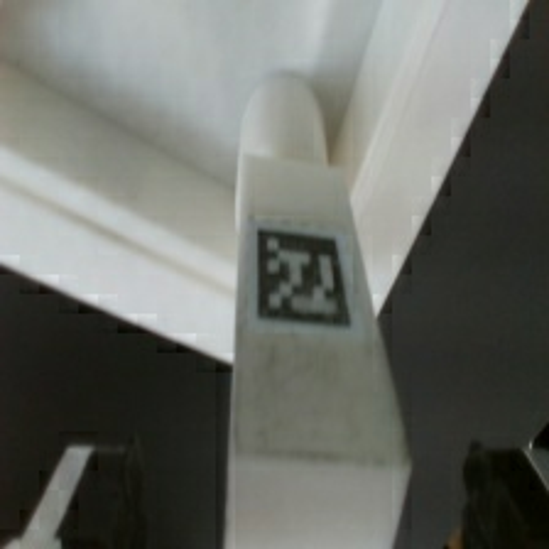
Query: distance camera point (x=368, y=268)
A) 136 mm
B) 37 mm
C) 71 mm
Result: A
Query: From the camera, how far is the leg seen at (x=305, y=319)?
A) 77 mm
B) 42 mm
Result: A
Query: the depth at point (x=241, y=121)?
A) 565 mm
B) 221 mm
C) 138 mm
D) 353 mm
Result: C
